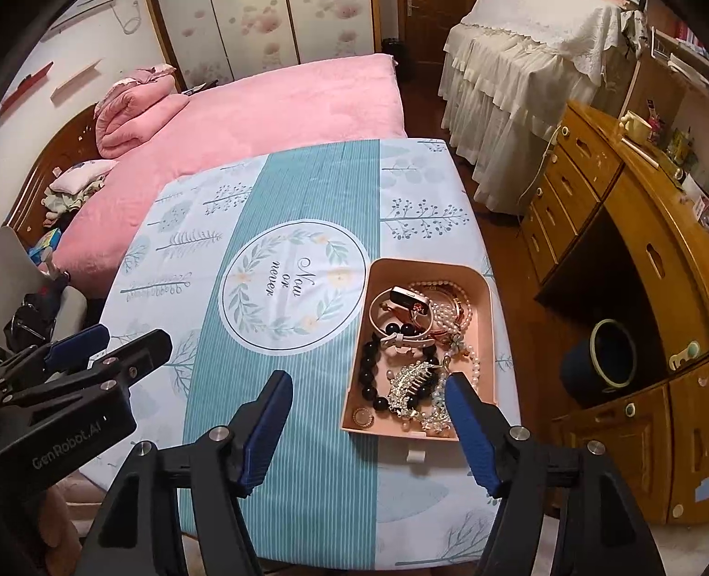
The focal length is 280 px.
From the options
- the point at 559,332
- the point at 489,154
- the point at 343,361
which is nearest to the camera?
the point at 343,361

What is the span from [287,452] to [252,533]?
108 mm

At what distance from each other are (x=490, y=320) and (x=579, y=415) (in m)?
0.742

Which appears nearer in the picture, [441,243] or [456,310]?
[456,310]

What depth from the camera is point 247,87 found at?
138.0 cm

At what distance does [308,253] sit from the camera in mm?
375

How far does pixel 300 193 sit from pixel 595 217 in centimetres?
80.5

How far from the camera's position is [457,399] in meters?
0.101

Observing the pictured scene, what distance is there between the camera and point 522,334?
0.932 meters

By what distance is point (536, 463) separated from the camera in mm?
56

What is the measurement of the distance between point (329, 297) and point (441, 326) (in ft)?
0.444

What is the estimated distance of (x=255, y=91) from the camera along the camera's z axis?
1.267m

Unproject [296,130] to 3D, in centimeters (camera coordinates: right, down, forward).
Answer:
(-20.2, -53.4, 83.9)

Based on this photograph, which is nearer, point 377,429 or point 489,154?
point 377,429

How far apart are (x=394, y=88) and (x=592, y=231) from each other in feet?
3.200

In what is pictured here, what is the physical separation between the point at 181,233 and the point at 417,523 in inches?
21.97

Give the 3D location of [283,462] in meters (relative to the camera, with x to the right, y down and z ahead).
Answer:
(-0.074, 0.174, 0.239)

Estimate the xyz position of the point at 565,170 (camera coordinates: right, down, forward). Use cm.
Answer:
(70.0, -41.5, 69.5)

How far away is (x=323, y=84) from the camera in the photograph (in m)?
1.133

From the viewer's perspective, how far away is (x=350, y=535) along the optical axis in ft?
0.632

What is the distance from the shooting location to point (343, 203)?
42.2cm

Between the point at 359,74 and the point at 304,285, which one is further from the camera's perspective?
the point at 359,74

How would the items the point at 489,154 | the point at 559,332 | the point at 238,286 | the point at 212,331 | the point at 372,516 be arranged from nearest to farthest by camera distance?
1. the point at 372,516
2. the point at 212,331
3. the point at 238,286
4. the point at 559,332
5. the point at 489,154
